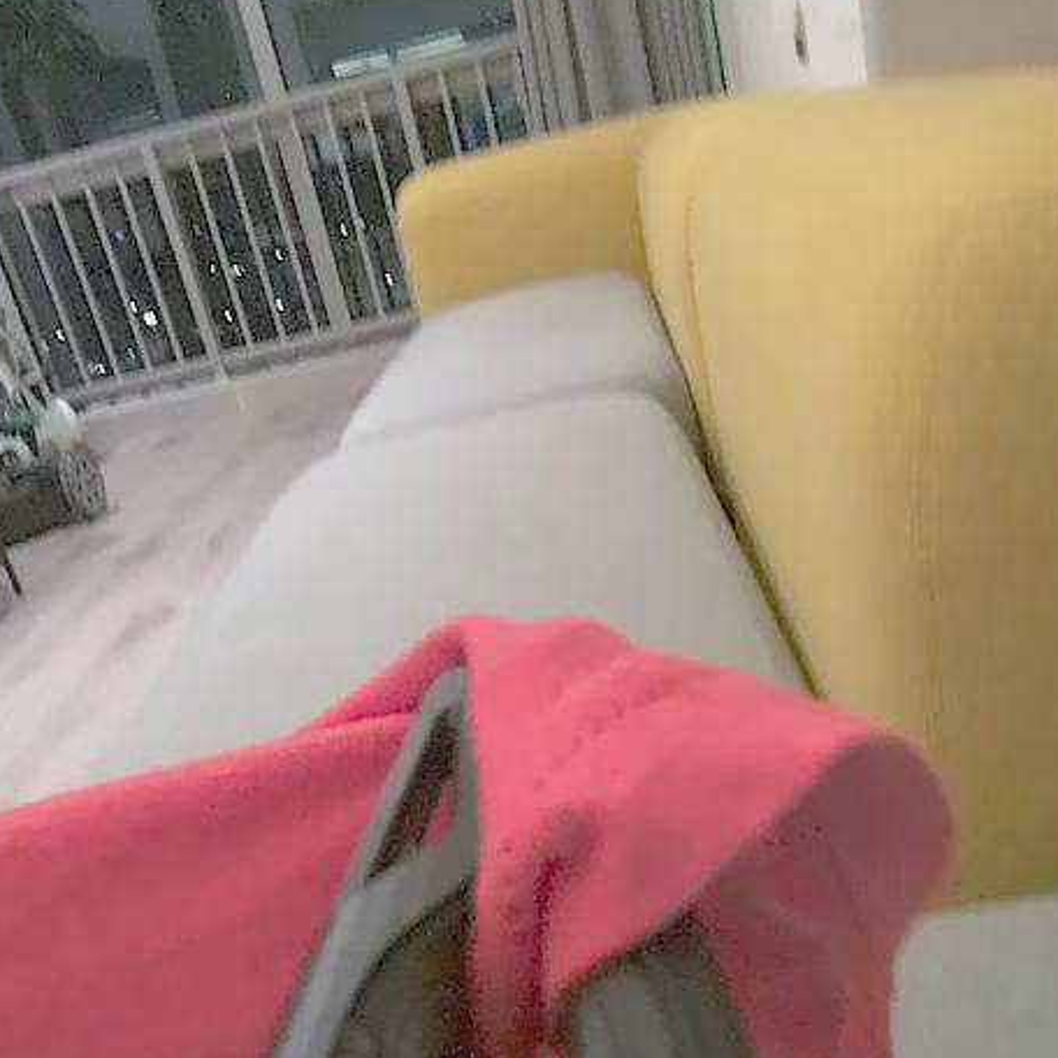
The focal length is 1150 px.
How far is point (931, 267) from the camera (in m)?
0.537
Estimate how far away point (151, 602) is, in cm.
242.3
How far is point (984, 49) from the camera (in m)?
1.231
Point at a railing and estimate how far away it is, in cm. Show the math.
Location: (203, 256)
Endpoints: (245, 110), (307, 350)
Size in the image = √((307 - 245)² + (350 - 110)²) = 248 px
Physical size ≈ 82.8 cm
Distance from the camera = focal length · physical size / size in the image = 1150 · 82.8 / 248 = 384.0 cm
